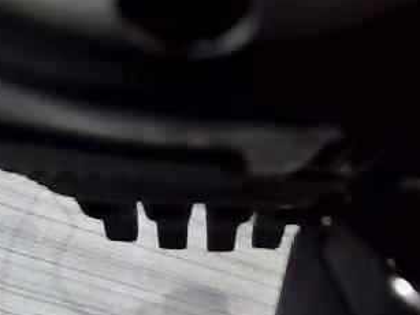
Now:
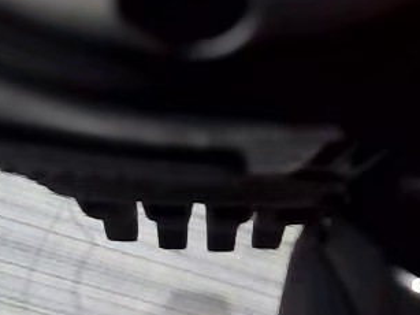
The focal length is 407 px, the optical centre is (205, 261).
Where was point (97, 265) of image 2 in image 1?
[74, 246]
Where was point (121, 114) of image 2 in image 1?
on the gripper
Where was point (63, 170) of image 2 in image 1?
on the gripper
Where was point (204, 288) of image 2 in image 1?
[181, 271]
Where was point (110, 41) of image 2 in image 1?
on the gripper
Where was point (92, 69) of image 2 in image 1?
on the gripper
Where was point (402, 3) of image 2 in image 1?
on the gripper
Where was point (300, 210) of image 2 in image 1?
on the gripper
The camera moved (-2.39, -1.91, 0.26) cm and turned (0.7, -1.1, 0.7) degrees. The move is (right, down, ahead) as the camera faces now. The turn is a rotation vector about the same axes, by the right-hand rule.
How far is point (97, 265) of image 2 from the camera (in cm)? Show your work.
Same point in image 1: (74, 246)
Lens distortion: small
Corrected for the turn = (74, 246) rotated by (-0.7, 1.1, -0.7) degrees = (82, 253)
Parallax in x = 82 − 97 = -15 px
Pixels from centre = 82 − 205 = -123 px
Depth = (focal length × move right − pixels from centre × move ahead) ÷ parallax = (407 × (-2.39) − (-123) × 0.26) ÷ (-15) = (-972.73 − (-31.98)) ÷ (-15) = -940.75 ÷ (-15) = 62.7 cm
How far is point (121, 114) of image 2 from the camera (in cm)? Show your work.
Same point in image 1: it moves with the camera, so can't triangulate
Estimated depth ≈ 5.1 cm
